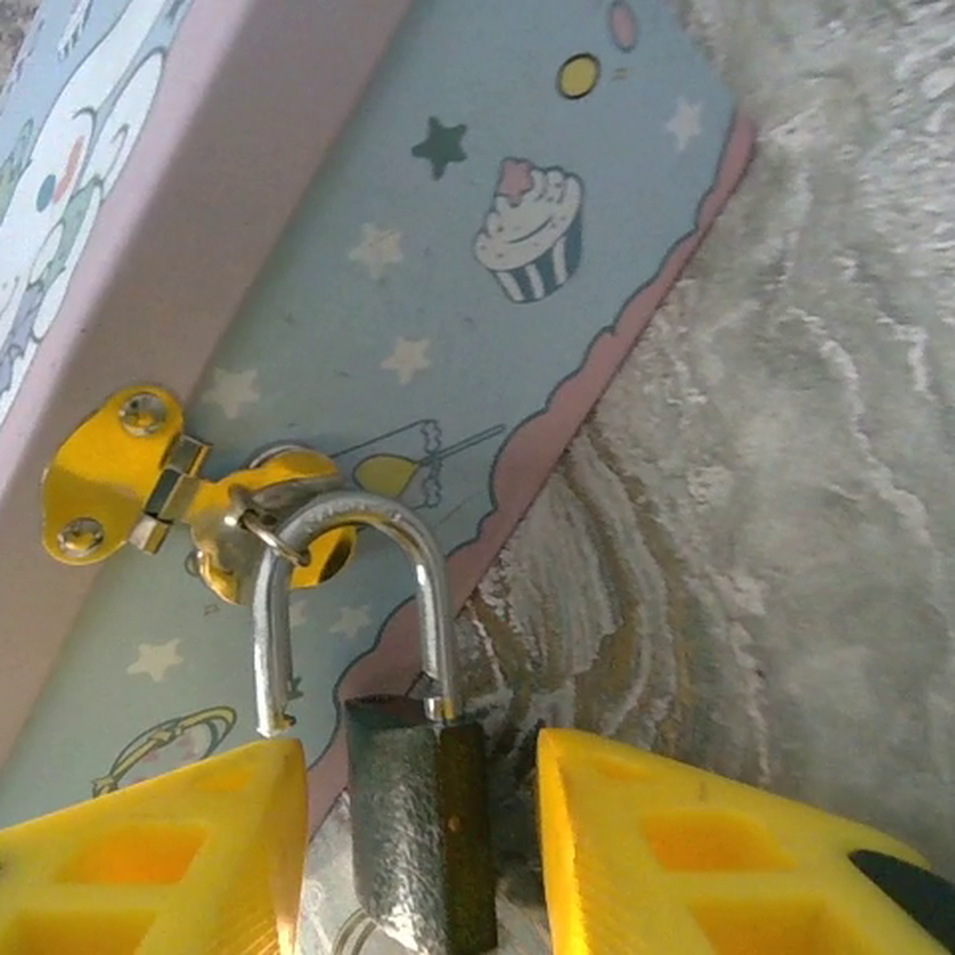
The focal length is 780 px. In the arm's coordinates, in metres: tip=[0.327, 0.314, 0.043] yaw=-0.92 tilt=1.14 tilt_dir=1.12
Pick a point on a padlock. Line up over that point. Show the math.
Padlock: pixel (418, 755)
Going straight down, the gripper lands at: (439, 774)
Gap right in the picture ≈ -0.003 m
Gap up in the picture ≈ 0.002 m
Picture right, in the arm's axes = (cos(yaw), sin(yaw)) = (cos(-0.92), sin(-0.92)) = (0.606, -0.796)
Picture up, in the arm's axes = (-sin(yaw), cos(yaw)) = (0.796, 0.606)
Move = gap right * picture right + gap up * picture up = -0.003 * (0.606, -0.796) + 0.002 * (0.796, 0.606) = (0.000, 0.004) m
New position = tip + move = (0.327, 0.314) + (0.000, 0.004) = (0.327, 0.318) m
Distance to move = sqrt(0.000^2 + 0.004^2) = 0.004 m
Lined up already (within 0.02 m)? 0.004 < 0.02, so yes
